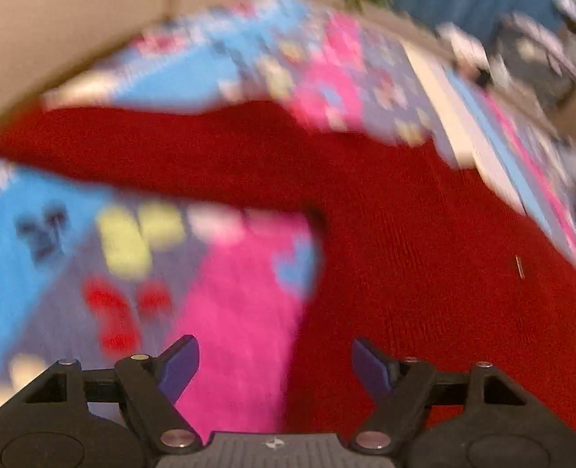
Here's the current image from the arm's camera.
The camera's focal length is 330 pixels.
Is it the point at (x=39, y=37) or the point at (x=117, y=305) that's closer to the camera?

The point at (x=117, y=305).

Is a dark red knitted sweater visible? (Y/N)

Y.

